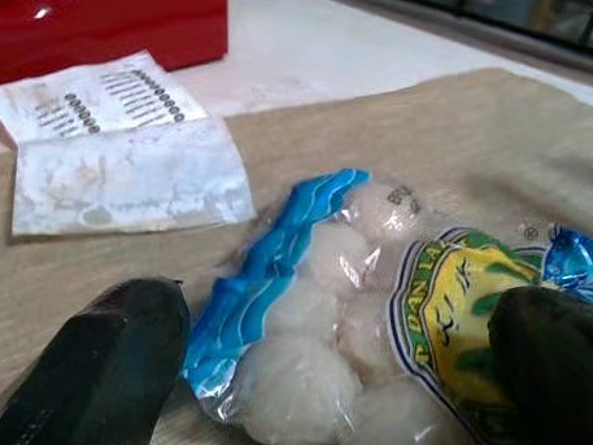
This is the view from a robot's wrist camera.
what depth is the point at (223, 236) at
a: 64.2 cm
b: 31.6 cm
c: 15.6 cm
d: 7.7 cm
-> c
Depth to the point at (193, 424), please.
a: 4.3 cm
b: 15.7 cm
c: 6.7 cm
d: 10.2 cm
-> d
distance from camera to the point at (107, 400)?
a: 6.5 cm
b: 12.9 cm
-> a
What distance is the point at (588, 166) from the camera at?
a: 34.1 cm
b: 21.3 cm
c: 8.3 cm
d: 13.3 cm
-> b
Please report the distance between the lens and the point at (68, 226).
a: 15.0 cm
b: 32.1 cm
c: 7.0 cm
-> a
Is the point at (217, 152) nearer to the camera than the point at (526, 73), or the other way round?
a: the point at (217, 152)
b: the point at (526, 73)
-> a
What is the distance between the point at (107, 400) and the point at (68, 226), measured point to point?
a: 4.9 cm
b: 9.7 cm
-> b
